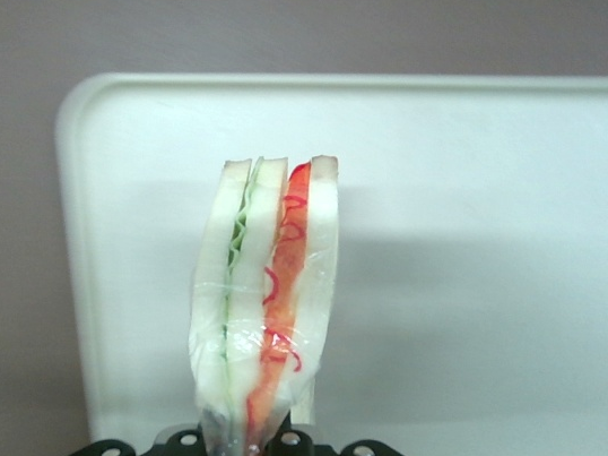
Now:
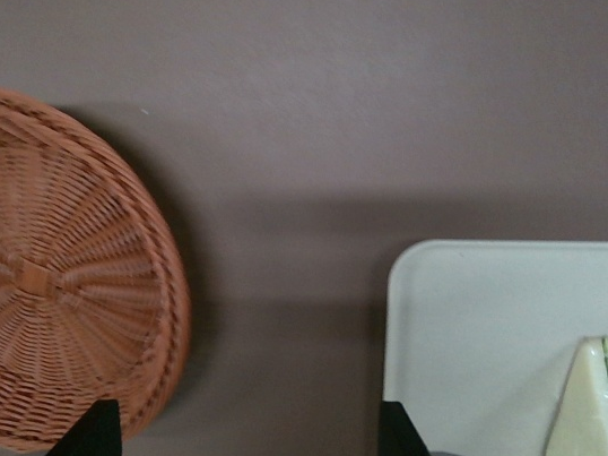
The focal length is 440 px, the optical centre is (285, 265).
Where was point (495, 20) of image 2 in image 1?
out of view
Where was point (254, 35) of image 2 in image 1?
out of view
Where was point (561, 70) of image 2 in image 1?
out of view
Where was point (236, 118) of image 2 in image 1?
out of view
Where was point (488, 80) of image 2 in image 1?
out of view
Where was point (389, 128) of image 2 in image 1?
out of view
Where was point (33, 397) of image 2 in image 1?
out of view
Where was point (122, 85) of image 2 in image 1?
out of view
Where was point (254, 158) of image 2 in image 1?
out of view
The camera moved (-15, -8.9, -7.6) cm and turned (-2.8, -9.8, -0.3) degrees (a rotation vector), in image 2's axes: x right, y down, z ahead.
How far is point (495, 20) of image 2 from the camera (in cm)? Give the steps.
In image 1: out of view, so can't triangulate
Depth: about 27.9 cm
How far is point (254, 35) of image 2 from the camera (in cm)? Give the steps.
In image 1: out of view, so can't triangulate
Depth: about 30.2 cm
